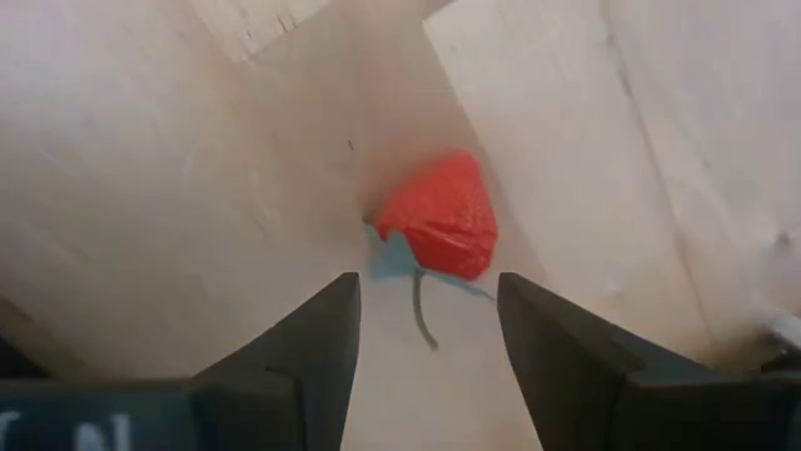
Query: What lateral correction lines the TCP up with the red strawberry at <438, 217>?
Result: Left: 0.1 cm.
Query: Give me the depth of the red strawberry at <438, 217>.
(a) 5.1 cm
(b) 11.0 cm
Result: (b)
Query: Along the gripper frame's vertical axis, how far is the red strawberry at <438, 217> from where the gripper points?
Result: Up: 2.0 cm.
